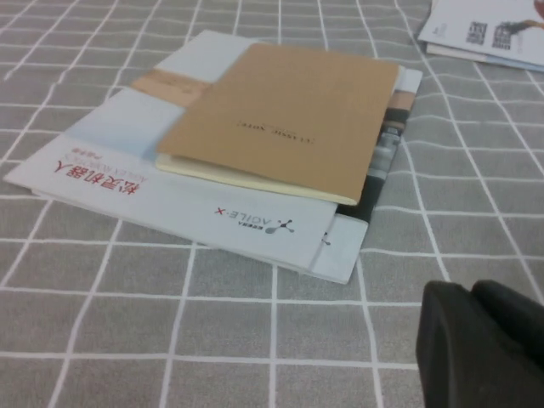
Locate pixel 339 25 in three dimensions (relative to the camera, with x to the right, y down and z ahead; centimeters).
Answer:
(8.1, -20.7, 57.6)

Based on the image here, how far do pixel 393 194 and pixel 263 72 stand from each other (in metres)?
0.174

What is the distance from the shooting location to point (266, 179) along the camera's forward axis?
0.339m

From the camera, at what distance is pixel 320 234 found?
311 mm

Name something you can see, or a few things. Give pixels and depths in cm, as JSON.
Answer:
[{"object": "tan notebook", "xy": [289, 115], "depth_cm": 39.5}]

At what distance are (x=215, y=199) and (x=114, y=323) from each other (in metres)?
0.105

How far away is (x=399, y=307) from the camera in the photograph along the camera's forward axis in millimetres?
276

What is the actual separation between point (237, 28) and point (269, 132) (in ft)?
0.776

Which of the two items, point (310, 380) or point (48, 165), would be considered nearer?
point (310, 380)

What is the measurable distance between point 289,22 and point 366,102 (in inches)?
8.32

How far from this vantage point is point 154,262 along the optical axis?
29.7 centimetres

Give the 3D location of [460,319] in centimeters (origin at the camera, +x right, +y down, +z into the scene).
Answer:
(3.2, 1.8, 8.6)

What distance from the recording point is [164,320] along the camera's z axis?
0.266 m

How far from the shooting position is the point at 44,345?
254 mm

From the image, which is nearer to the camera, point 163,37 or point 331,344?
point 331,344

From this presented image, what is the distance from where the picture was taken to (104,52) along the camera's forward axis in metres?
0.508

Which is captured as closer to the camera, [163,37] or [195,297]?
[195,297]

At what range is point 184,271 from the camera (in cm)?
29.2
